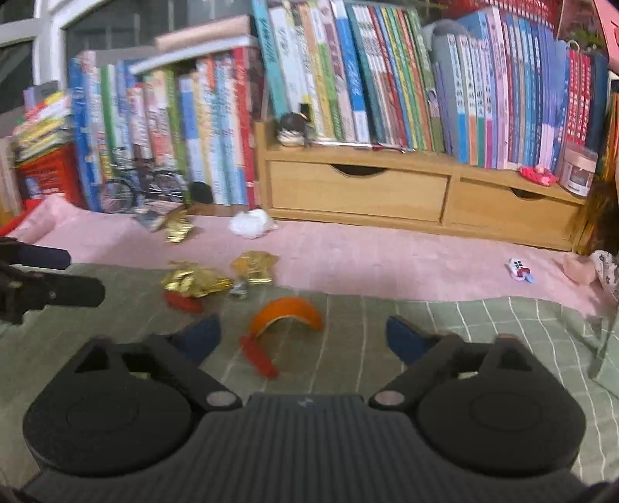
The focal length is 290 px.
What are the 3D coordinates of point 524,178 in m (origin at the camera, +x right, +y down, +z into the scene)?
(0.293, -0.091, 0.297)

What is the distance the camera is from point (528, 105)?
26.7 cm

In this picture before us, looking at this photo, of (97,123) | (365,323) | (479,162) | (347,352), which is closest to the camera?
(347,352)

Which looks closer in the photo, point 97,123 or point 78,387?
point 78,387

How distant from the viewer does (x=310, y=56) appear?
32.3 cm

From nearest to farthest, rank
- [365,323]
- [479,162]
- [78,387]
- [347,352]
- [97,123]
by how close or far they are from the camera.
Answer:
[78,387] < [347,352] < [365,323] < [479,162] < [97,123]

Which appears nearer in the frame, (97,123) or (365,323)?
(365,323)

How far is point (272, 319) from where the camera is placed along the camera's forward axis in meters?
0.20

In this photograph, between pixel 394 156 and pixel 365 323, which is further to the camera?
pixel 394 156

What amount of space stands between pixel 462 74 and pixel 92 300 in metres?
0.41

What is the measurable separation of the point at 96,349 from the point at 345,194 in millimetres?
326

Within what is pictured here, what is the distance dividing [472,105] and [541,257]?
0.697ft

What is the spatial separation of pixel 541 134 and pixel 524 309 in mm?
265

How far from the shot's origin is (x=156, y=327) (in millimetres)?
211

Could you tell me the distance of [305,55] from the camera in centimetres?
32.4

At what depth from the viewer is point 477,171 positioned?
302mm

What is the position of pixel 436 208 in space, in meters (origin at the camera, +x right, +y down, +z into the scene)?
(0.168, -0.048, 0.341)

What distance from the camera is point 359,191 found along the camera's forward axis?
351 mm

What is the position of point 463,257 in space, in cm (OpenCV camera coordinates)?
(17.8, 1.3, 29.2)

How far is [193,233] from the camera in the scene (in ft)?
1.13

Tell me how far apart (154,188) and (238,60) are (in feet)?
0.78

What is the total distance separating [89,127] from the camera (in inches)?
13.63

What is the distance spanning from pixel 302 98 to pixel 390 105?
120mm
